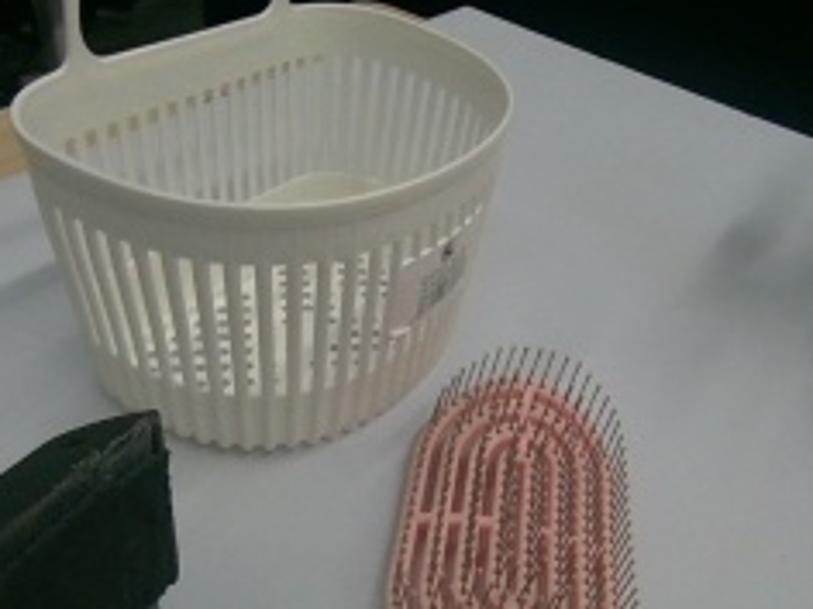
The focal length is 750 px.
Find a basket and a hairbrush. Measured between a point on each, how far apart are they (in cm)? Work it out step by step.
Basket: pixel (263, 156), depth ≈ 30.8 cm
Hairbrush: pixel (511, 586), depth ≈ 22.5 cm
Gap across the image ≈ 18.3 cm
Depth gap = 30.8 − 22.5 = 8.3 cm
Total distance = √(gap across the image² + depth gap²) = √(18.3² + 8.3²) = 20.1 cm
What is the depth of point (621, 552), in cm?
25.6
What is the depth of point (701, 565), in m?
0.26
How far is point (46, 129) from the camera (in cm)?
21.3
